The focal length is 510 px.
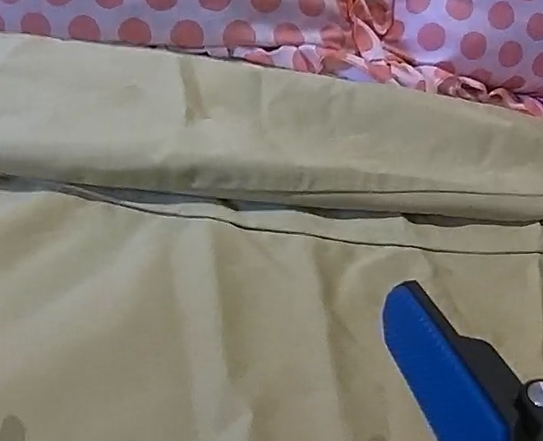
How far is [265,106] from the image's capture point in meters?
0.329

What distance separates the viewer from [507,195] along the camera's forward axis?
0.274 metres

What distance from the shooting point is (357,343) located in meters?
0.185

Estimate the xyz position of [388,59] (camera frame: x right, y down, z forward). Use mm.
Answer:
(115, -147, 454)

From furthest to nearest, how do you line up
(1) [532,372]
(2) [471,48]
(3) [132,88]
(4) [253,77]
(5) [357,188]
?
(2) [471,48] → (4) [253,77] → (3) [132,88] → (5) [357,188] → (1) [532,372]

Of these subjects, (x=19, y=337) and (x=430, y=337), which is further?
(x=19, y=337)

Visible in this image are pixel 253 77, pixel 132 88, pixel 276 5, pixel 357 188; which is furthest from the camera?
pixel 276 5

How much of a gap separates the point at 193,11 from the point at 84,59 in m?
0.110

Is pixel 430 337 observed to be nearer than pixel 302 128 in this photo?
Yes

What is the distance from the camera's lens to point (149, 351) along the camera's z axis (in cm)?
16.1

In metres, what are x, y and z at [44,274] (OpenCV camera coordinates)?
(-0.083, 0.022, 0.175)

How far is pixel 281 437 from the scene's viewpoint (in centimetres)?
14.6

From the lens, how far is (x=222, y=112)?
31.2 centimetres

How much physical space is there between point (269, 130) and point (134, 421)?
219 mm

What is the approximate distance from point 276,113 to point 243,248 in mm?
140

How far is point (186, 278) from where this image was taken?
0.632 feet

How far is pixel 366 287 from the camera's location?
212 millimetres

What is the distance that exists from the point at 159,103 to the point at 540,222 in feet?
0.809

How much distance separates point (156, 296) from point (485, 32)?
416 millimetres

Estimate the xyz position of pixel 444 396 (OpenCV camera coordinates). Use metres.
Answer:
(0.034, 0.034, 0.089)

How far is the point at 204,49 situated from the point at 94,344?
0.315m

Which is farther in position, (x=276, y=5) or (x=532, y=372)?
(x=276, y=5)

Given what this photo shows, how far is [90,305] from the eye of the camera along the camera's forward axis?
170mm
